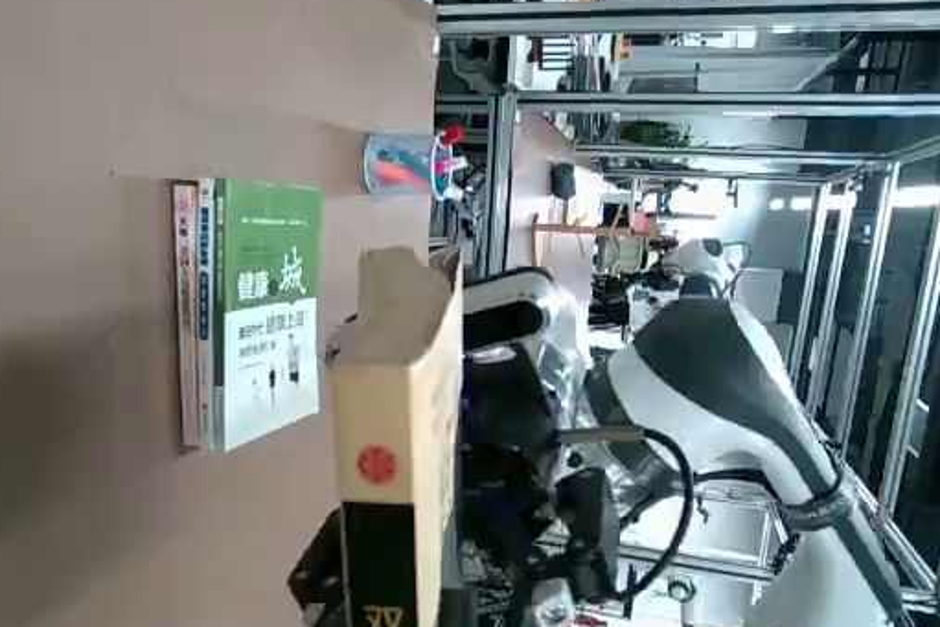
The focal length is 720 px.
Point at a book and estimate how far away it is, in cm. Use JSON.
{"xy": [183, 190], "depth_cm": 59.0}
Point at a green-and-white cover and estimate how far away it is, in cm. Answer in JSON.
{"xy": [269, 223], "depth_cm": 65.3}
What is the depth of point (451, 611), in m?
0.14
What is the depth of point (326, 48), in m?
0.81
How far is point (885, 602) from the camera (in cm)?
42.4
